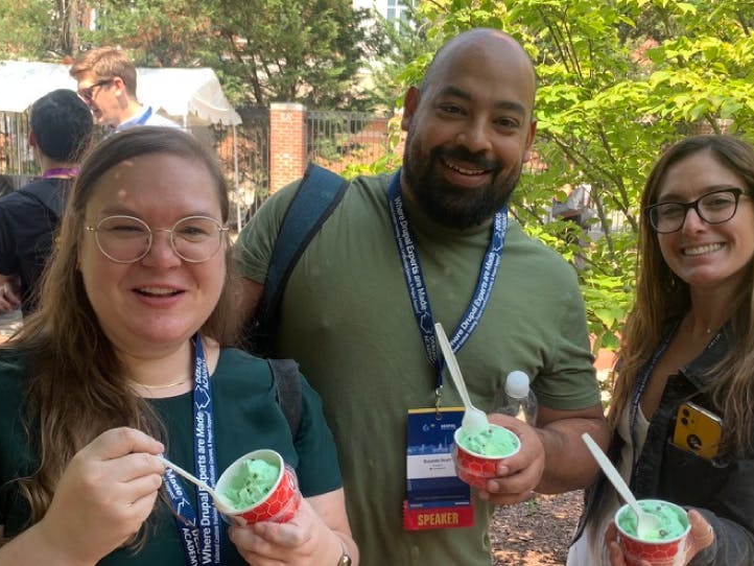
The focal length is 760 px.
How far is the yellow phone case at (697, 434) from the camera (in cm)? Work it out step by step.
Opposite edges: (675, 421), (720, 442)
Physical size ≈ 13.3 cm
Size in pixels = √((720 − 675)² + (442 − 421)²) = 50 px
Depth = focal length × physical size / size in pixels = 760 × 13.3 / 50 = 202.2 cm
